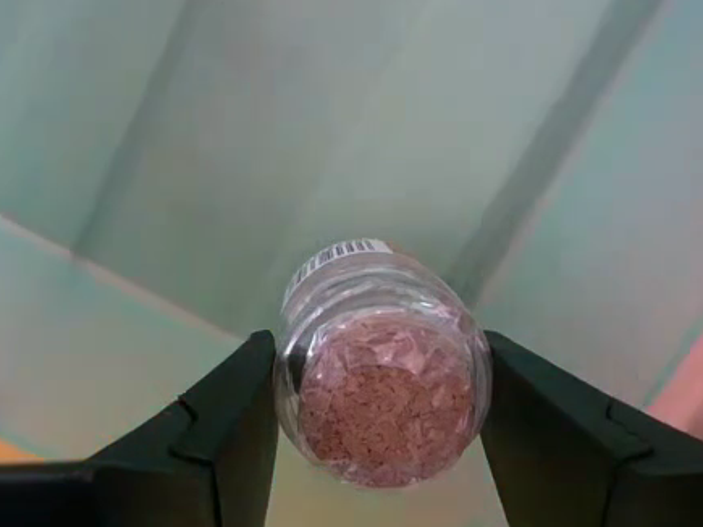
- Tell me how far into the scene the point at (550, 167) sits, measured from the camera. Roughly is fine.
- About 14 cm from the camera.
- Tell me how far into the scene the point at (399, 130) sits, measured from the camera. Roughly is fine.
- About 14 cm from the camera.
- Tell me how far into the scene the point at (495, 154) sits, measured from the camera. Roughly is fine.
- About 14 cm from the camera.
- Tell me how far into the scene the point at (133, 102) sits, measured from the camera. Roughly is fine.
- About 14 cm from the camera.
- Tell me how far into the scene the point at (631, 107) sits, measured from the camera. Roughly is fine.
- About 14 cm from the camera.
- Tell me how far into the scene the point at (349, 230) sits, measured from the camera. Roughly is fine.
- About 14 cm from the camera.
